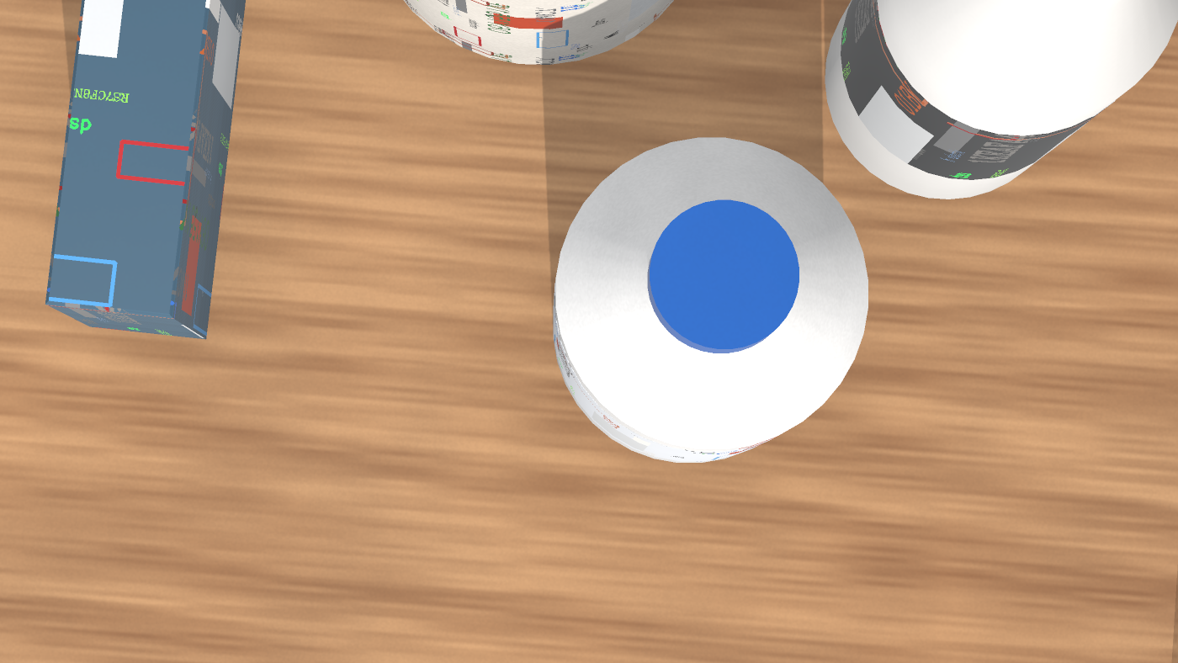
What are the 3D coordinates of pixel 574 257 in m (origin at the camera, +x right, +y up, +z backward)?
(-0.003, 0.016, -0.644)

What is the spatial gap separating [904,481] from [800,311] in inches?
5.09

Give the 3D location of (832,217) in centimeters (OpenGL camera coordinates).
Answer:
(5.2, 2.4, -64.5)

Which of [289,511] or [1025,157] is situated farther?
[289,511]

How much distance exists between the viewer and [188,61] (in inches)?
26.73

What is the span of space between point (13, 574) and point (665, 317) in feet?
0.706

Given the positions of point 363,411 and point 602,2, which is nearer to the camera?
point 602,2

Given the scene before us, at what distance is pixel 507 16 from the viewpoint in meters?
0.681

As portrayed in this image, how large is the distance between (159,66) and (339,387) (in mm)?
104

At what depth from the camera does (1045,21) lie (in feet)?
1.893

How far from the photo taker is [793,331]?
62.7cm

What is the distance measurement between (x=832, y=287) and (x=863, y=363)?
0.370 feet

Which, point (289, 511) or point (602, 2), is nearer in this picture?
point (602, 2)

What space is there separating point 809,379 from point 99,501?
0.197m

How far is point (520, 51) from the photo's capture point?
0.726 m

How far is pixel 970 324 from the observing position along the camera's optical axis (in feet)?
2.454

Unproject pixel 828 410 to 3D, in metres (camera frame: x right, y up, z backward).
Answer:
(0.059, -0.019, -0.746)

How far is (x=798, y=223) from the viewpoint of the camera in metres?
0.634

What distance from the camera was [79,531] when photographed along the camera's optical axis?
29.16 inches

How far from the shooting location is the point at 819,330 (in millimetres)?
634

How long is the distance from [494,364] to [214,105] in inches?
3.75
